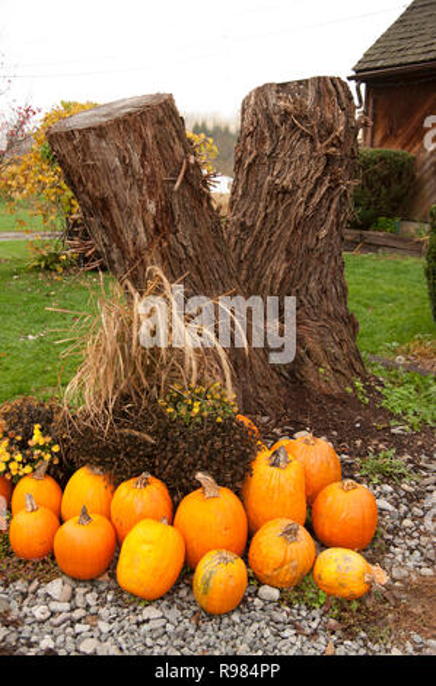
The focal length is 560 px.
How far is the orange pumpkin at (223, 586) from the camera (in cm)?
210.4
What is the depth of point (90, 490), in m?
2.527
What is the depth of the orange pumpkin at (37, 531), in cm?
240.6
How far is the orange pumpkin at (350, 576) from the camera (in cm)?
222.3
